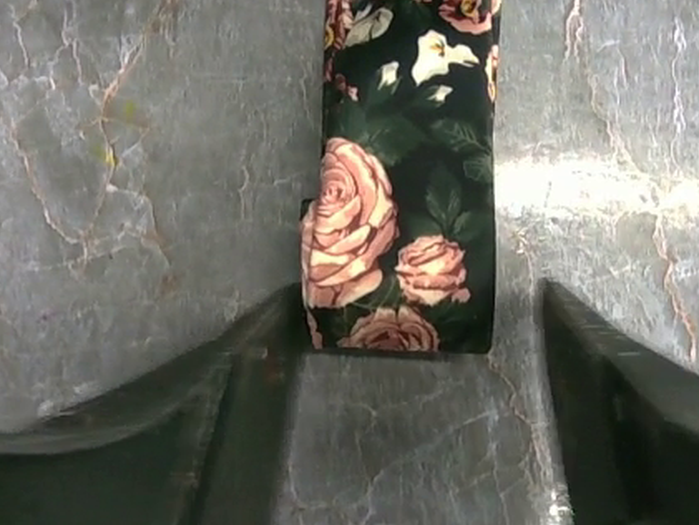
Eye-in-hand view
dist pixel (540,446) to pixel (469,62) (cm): 9.2
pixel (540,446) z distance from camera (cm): 15.6
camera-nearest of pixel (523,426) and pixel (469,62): pixel (469,62)
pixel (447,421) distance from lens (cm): 15.6
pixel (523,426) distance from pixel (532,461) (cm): 0.8
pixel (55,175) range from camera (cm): 16.1
